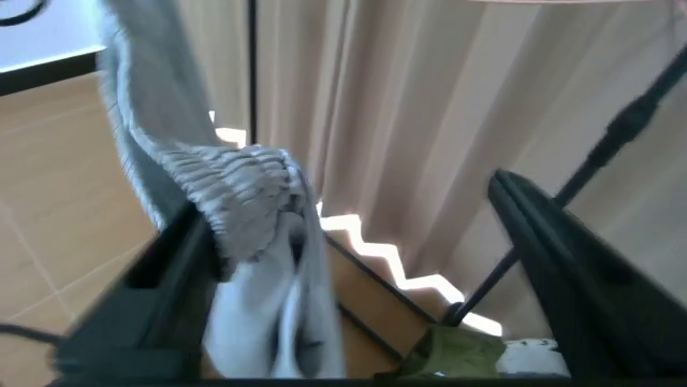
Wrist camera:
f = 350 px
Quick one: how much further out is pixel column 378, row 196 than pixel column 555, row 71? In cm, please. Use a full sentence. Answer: The depth offset of pixel column 378, row 196 relative to pixel column 555, row 71 is 44.0 cm.
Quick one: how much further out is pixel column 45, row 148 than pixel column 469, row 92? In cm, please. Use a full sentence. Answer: The depth offset of pixel column 45, row 148 relative to pixel column 469, row 92 is 61.5 cm.
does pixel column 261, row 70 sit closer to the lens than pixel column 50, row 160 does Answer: yes
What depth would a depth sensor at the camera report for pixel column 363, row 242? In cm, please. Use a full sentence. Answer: The z-distance from the camera to pixel column 363, row 242 is 117.3 cm.
